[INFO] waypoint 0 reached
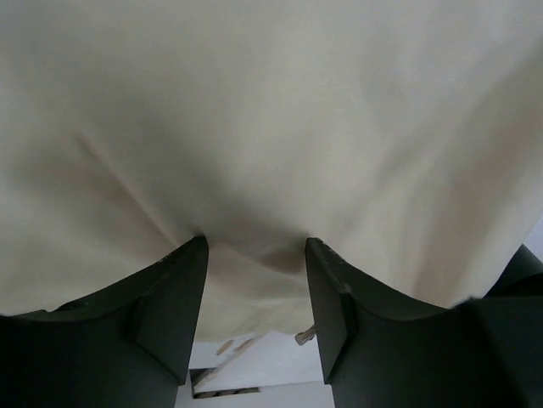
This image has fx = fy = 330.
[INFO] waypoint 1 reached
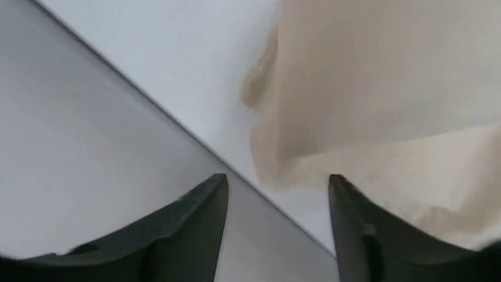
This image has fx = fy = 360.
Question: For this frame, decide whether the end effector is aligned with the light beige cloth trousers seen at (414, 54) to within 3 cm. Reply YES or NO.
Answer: NO

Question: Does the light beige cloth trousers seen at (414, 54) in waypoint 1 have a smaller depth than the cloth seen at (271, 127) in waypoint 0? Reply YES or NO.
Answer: NO

